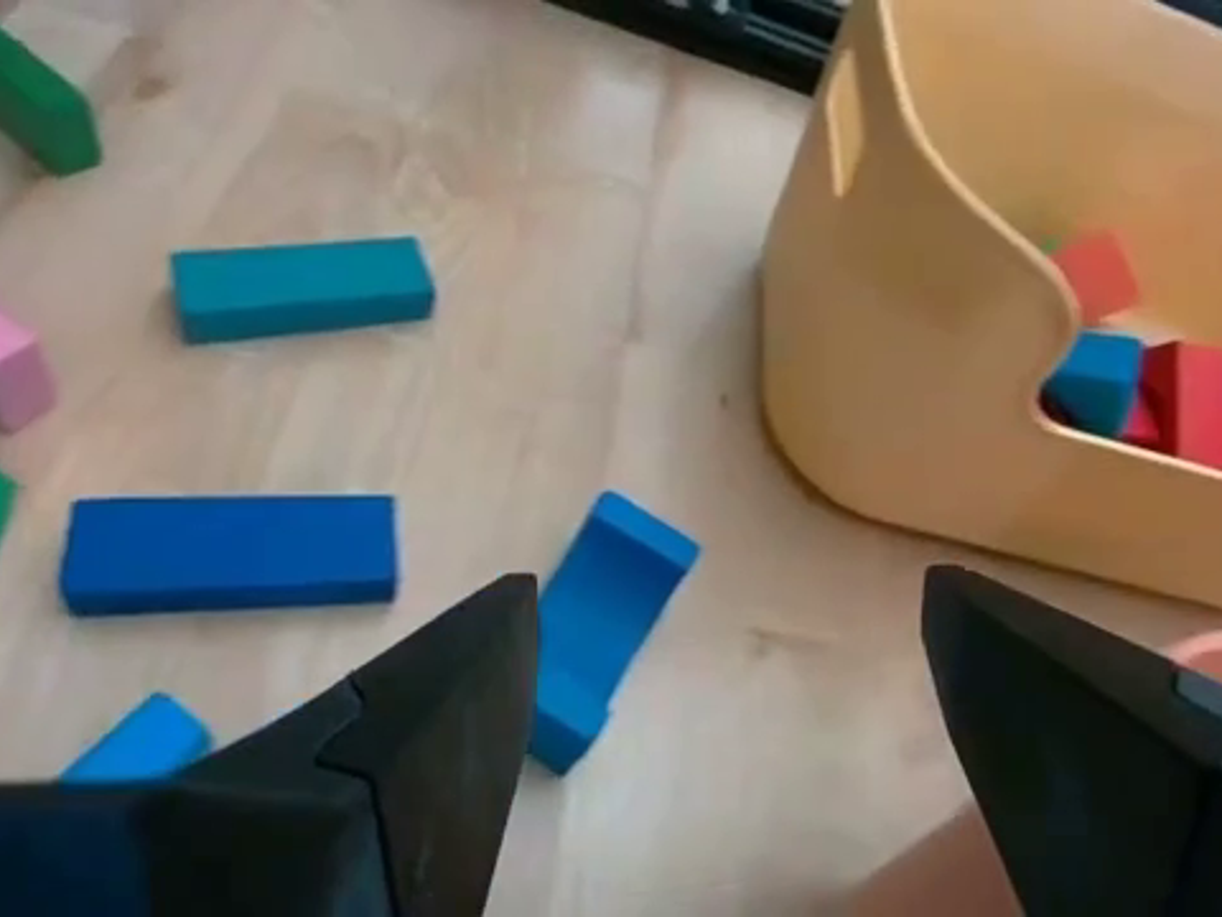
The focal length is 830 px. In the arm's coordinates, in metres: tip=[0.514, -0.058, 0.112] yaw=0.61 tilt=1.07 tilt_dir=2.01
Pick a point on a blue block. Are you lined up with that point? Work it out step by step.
Blue block: pixel (604, 625)
Where the gripper would land, going straight down: (550, 827)
Gap right in the picture ~ 0.008 m
Gap up in the picture ~ 0.046 m
Picture right, in the arm's axes = (cos(yaw), sin(yaw)) = (cos(0.61), sin(0.61)) = (0.820, 0.573)
Picture up, in the arm's axes = (-sin(yaw), cos(yaw)) = (-0.573, 0.820)
Move = gap right * picture right + gap up * picture up = 0.008 * (0.820, 0.573) + 0.046 * (-0.573, 0.820) = (-0.020, 0.042) m
New position = tip + move = (0.514, -0.058) + (-0.020, 0.042) = (0.494, -0.016) m
Distance to move = sqrt((-0.020)**2 + 0.042**2) = 0.047 m
Lined up (within 0.02 m)? 0.047 >= 0.02, so no
